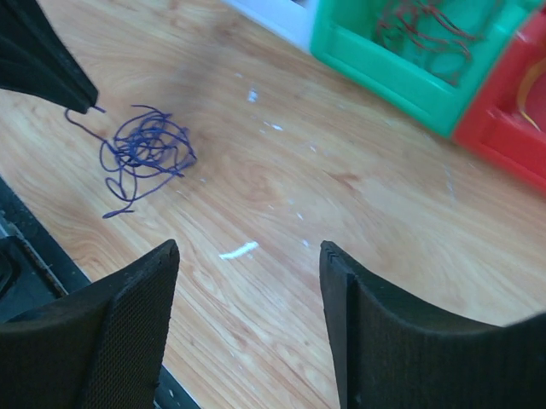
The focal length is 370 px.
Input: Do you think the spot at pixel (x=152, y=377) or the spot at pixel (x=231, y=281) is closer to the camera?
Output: The spot at pixel (x=152, y=377)
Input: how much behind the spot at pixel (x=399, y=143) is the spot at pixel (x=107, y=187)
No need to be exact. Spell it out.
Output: Nine centimetres
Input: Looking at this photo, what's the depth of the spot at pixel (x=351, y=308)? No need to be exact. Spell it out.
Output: Ten centimetres
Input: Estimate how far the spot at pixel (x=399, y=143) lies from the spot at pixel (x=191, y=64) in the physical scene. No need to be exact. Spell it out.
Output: Twenty-two centimetres
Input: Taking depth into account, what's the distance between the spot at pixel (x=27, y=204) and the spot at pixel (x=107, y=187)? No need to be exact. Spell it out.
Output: Eleven centimetres
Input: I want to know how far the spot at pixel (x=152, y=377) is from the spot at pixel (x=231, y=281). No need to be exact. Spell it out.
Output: Eighteen centimetres
